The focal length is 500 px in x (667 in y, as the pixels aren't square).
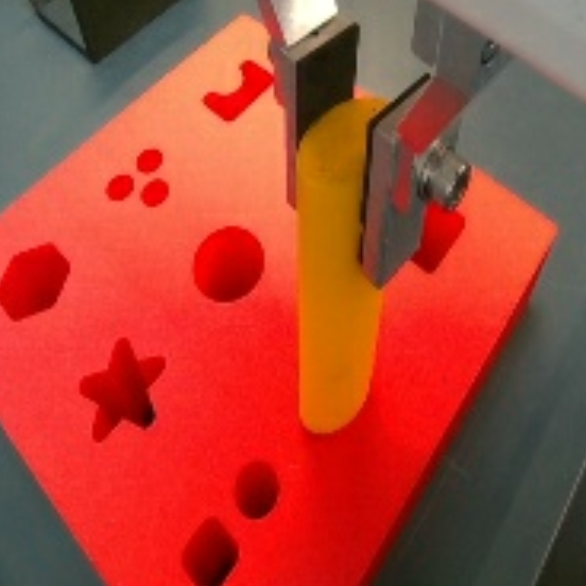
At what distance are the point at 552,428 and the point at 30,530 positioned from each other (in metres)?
0.264

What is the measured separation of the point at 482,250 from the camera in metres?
0.242

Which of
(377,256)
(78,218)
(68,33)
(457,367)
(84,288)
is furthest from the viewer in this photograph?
(68,33)

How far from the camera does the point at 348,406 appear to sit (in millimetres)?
192

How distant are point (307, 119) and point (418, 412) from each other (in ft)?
0.366

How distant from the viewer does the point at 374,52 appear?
0.401 m

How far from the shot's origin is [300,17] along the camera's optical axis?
128 mm

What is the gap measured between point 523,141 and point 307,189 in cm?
27.6

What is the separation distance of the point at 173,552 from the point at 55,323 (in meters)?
0.103

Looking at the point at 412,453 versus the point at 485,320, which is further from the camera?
the point at 485,320

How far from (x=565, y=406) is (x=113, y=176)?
0.855ft

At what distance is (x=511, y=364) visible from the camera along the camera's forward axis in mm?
268

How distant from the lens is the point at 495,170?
0.335 m

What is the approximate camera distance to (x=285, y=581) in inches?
7.04

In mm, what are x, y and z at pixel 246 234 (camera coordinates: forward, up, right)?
(257, 22, -23)

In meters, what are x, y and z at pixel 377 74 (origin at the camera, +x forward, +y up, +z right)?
(0.388, 0.127, 0.066)

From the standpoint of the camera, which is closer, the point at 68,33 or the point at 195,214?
the point at 195,214

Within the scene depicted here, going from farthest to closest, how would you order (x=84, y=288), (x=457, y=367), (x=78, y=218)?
(x=78, y=218), (x=84, y=288), (x=457, y=367)

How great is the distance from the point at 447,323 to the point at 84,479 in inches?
6.39

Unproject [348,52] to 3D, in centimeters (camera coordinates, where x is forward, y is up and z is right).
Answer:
(13.8, 4.9, 1.5)

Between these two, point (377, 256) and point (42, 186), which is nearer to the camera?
point (377, 256)

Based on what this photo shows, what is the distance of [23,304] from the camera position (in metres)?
0.264

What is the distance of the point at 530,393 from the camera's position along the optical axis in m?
0.259
